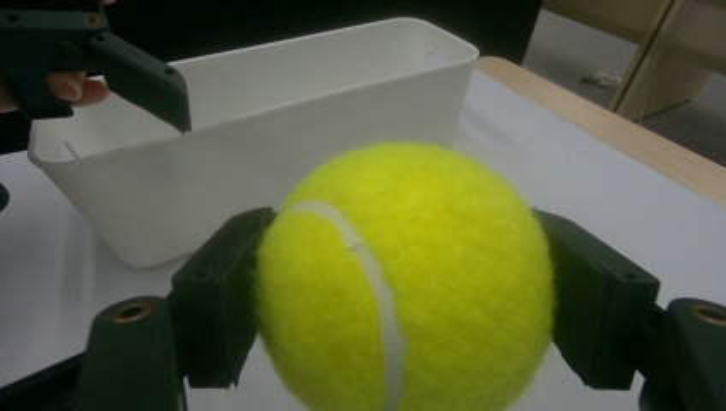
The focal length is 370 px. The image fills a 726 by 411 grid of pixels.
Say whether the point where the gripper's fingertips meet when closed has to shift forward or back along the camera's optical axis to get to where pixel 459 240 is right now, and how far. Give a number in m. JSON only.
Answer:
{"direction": "back", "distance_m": 0.047}

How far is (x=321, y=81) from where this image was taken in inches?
12.32

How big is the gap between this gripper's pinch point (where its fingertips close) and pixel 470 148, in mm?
254

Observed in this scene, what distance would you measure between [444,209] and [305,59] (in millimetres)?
264

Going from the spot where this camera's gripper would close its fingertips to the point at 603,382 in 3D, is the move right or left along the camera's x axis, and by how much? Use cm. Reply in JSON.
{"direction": "right", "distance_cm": 3.8}

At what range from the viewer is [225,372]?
0.069 meters

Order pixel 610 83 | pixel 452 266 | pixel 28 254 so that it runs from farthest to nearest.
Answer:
pixel 610 83, pixel 28 254, pixel 452 266

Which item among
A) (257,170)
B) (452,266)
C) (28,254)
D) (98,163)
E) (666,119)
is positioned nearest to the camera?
(452,266)

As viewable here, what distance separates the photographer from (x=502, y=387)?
6.9 centimetres

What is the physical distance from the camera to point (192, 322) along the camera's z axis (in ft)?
0.211

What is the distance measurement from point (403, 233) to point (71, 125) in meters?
0.268

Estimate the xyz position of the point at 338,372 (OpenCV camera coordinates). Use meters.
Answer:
(-0.004, 0.030, 0.066)

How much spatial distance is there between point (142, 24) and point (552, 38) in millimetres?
2280

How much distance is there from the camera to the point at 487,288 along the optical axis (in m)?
0.064

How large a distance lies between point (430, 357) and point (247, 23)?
3.982 feet

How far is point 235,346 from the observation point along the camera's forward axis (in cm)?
7.1

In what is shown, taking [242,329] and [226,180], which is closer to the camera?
[242,329]

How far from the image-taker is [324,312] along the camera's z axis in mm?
64

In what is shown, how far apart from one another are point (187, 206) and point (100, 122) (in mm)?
99

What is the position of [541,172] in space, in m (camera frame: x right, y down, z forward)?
(0.155, -0.028, 0.320)

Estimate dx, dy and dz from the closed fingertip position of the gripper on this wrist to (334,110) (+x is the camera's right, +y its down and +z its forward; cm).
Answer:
(-2.6, -6.5, 11.8)

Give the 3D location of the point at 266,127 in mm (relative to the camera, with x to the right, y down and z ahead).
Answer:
(-55, -45, 215)

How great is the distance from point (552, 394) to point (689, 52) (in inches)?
64.87

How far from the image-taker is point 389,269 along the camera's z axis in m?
0.063

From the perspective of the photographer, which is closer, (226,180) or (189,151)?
(189,151)

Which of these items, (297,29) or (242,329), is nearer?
(242,329)

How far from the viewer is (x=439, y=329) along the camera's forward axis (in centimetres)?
6.2
